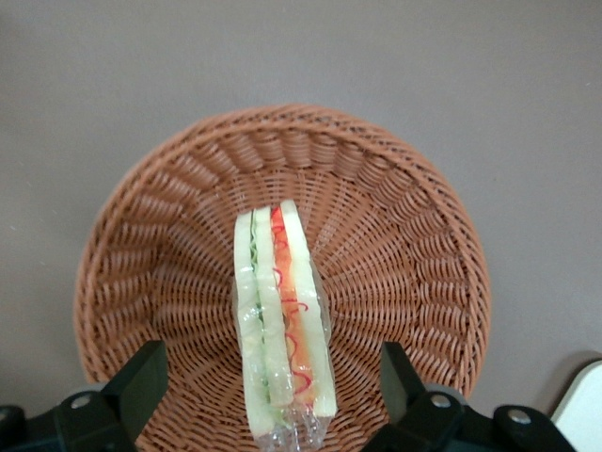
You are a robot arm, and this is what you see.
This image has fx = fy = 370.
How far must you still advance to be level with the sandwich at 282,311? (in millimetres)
48 mm
